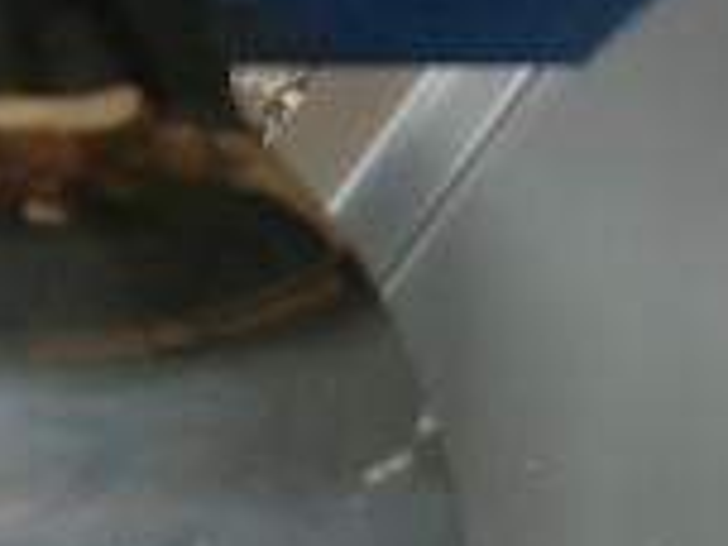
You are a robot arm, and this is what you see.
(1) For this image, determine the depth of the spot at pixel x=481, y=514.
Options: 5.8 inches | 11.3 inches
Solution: 5.8 inches
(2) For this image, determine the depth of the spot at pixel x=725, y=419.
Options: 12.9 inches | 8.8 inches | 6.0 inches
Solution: 6.0 inches
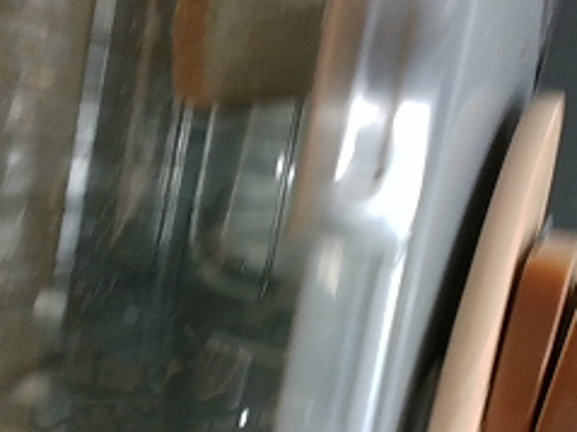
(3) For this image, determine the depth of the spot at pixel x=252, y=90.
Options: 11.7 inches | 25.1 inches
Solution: 11.7 inches
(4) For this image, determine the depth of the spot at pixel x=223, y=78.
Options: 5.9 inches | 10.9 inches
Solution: 10.9 inches
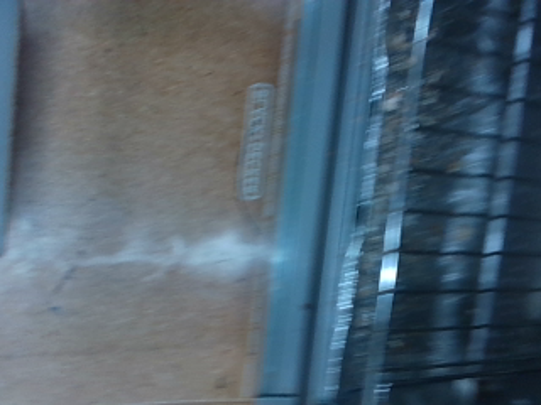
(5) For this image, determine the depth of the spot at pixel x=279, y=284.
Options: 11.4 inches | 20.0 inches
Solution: 11.4 inches
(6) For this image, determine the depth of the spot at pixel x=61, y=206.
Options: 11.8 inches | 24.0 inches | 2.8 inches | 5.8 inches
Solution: 11.8 inches
